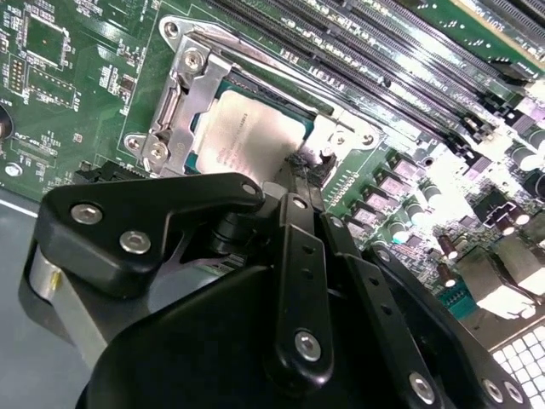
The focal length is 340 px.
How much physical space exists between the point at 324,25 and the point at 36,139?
14.4cm

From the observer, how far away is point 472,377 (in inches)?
3.09

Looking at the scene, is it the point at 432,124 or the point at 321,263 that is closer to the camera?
the point at 321,263

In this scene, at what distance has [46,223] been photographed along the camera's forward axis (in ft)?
0.223

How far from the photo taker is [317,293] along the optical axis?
0.078 metres

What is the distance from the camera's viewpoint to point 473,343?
9.0cm

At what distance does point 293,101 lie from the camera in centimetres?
14.3

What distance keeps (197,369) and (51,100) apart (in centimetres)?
14.8

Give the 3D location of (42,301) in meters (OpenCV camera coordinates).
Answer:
(-0.052, 0.022, 0.076)

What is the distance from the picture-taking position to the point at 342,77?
5.37 inches

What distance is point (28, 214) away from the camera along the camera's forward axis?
18.0cm

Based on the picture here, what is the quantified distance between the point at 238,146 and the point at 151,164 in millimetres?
45

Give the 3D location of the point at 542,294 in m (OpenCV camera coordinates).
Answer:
(0.133, 0.045, 0.164)

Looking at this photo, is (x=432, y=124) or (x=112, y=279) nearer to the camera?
(x=112, y=279)

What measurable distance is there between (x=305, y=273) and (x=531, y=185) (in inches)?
5.51

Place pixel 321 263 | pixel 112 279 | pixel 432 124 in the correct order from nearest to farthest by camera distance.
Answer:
pixel 112 279 < pixel 321 263 < pixel 432 124

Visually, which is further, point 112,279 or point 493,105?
point 493,105

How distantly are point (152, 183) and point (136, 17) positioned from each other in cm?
8.0

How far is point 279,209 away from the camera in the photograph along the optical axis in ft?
0.370

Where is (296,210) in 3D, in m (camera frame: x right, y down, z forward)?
(0.009, 0.002, 0.112)

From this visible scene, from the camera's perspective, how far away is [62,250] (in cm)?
6.8

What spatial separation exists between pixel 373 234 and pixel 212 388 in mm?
145

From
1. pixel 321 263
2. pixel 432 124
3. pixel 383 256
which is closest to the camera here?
pixel 321 263
